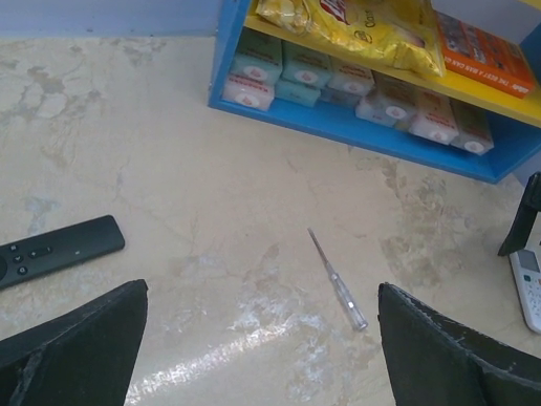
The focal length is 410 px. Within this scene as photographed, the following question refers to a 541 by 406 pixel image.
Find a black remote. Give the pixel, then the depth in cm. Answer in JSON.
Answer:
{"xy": [30, 259], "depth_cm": 36.7}

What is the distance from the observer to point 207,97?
57.5cm

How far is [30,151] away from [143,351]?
9.63 inches

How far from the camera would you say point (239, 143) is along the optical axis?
0.549 meters

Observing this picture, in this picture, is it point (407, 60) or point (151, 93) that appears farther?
point (151, 93)

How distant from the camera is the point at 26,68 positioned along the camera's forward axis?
19.58 inches

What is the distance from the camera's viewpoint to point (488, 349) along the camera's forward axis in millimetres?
84

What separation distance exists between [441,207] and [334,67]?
0.871 ft

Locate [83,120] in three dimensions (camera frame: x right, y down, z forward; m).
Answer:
(-0.217, -0.096, 0.484)

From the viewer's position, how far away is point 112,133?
1.603 ft

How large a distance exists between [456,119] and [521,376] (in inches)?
25.62

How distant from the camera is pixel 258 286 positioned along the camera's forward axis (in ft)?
1.447

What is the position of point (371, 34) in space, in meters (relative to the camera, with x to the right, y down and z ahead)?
(0.123, -0.205, 0.502)

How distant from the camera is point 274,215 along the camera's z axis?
50.2 centimetres

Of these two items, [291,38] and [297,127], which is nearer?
[291,38]

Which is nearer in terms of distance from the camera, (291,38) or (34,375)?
(34,375)

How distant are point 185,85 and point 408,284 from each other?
402mm

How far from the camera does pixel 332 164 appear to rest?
588 millimetres
